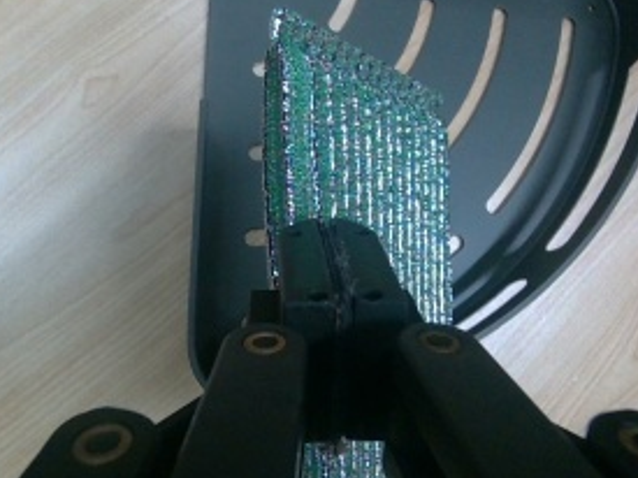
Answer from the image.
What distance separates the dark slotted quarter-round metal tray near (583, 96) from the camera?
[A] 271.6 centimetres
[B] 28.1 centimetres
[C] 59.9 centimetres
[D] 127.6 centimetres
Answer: B
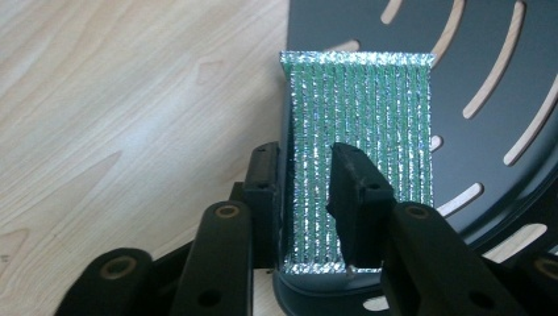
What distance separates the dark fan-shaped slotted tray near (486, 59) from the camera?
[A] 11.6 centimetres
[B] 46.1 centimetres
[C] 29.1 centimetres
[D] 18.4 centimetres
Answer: D
